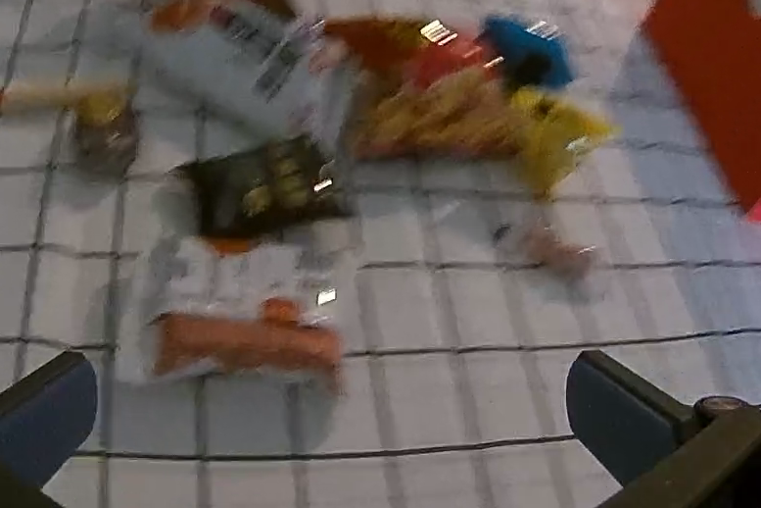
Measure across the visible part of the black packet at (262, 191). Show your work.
Real span ≈ 7.7 cm
Edge pixels: (192, 210), (342, 171)
Span in pixels = √((342 − 192)² + (210 − 171)²) = 155 px
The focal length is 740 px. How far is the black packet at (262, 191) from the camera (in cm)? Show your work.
Distance = focal length × real span ÷ span in pixels = 740 × 7.7 ÷ 155 = 36.8 cm
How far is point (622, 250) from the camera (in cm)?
39.7
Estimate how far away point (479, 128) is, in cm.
39.6
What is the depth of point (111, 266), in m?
0.32
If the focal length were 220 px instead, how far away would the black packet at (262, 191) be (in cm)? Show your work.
Distance = focal length × real span ÷ span in pixels = 220 × 7.7 ÷ 155 = 10.9 cm
